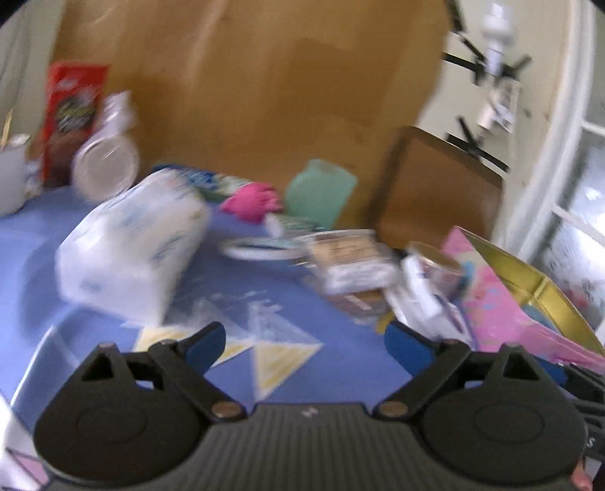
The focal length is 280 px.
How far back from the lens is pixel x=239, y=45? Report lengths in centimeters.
35.5 centimeters
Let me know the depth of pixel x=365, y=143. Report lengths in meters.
0.484 meters
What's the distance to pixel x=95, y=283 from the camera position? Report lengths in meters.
0.144 meters
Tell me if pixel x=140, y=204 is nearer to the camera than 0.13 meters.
No
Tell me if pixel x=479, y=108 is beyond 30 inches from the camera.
No
